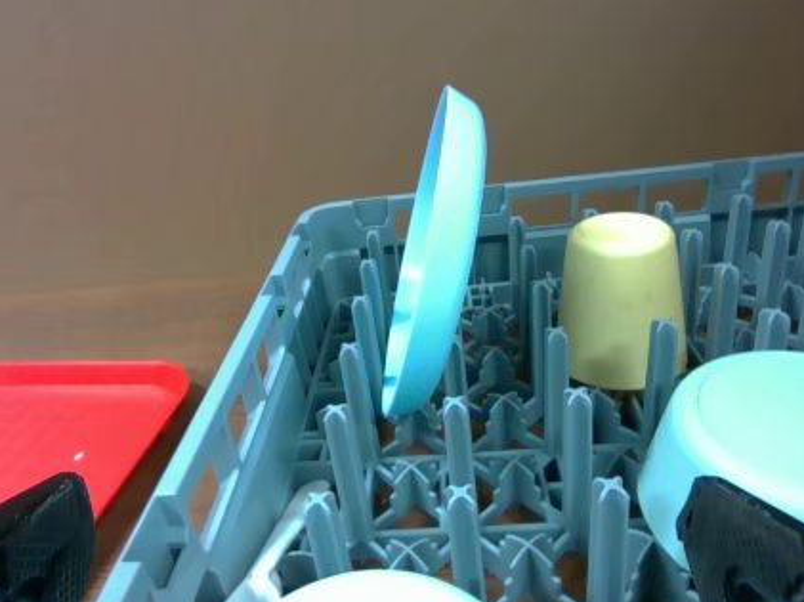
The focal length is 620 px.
The side-to-side move that centers the gripper on the plate at (434, 260) is 1.8 cm to the right.
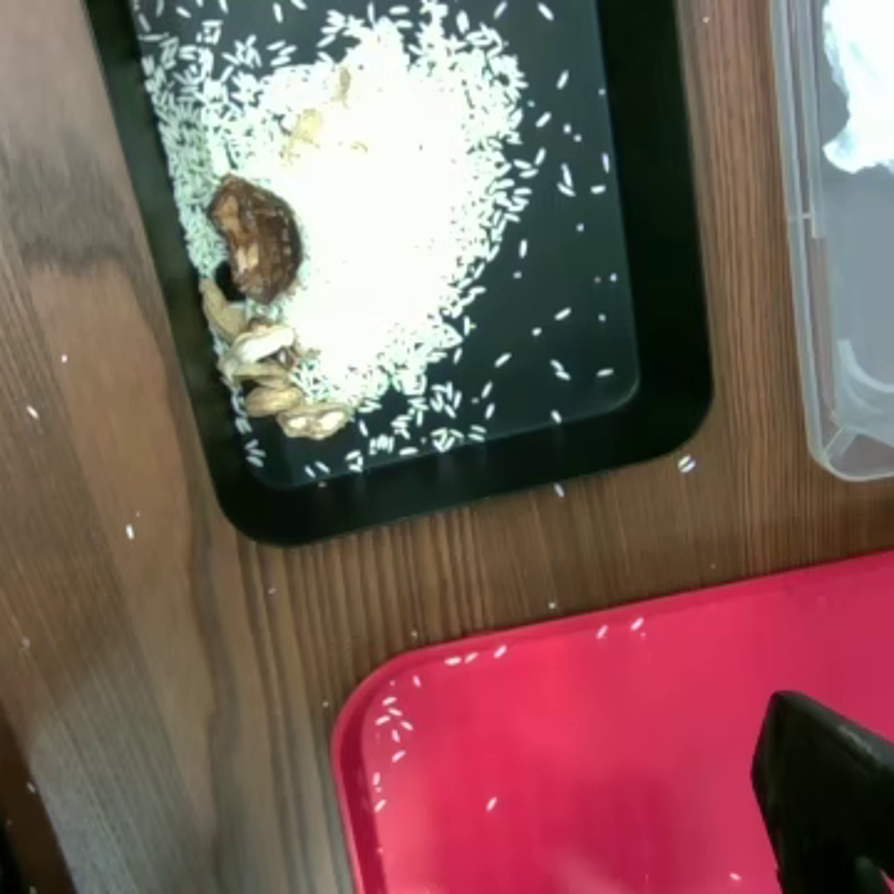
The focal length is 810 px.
The side-to-side move that centers the gripper on the red tray at (619, 746) is 11.9 cm to the right.
